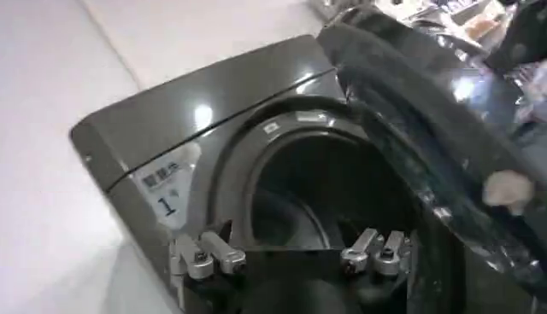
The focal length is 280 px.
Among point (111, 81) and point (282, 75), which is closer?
point (282, 75)

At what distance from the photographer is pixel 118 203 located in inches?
17.97

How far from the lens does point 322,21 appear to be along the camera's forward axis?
7.165 ft

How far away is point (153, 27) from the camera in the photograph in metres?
1.568

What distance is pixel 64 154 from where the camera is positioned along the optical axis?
3.722 feet

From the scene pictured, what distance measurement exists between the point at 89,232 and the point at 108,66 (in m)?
0.800

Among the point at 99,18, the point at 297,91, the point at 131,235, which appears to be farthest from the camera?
the point at 99,18

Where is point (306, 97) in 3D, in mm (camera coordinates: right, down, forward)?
(80, -138, 651)

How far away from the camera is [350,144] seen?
63.2cm

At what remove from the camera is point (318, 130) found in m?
0.609

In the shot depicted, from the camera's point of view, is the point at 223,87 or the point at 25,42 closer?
the point at 223,87

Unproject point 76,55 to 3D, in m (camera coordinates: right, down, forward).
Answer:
(-0.932, -0.489, 1.335)

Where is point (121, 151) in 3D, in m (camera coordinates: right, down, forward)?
(-0.249, -0.010, 0.466)

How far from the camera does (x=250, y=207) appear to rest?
504 mm

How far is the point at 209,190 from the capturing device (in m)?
0.481

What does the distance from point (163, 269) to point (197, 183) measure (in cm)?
14.4

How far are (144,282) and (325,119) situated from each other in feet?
2.979

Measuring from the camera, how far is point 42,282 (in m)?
0.937

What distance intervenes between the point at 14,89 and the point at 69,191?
20.40 inches

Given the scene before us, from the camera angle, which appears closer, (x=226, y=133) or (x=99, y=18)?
(x=226, y=133)

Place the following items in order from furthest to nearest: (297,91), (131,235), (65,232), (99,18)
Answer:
1. (99,18)
2. (65,232)
3. (297,91)
4. (131,235)

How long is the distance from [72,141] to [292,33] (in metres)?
1.795

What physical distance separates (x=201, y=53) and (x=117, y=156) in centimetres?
130.3
